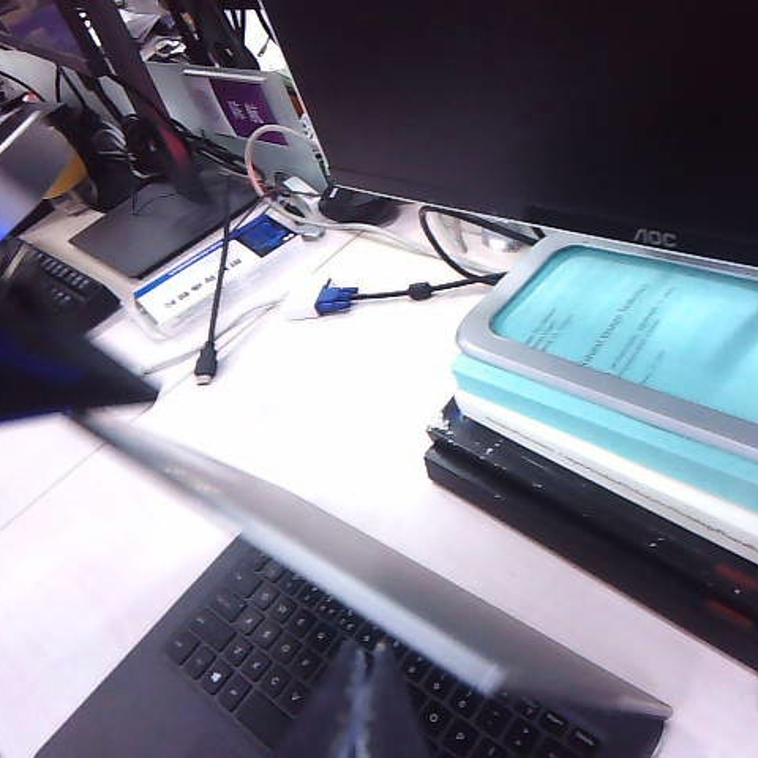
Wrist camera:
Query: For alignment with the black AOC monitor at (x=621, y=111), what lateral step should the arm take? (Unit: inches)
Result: 3.4 in right
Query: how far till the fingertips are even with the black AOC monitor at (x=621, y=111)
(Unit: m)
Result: 0.289 m
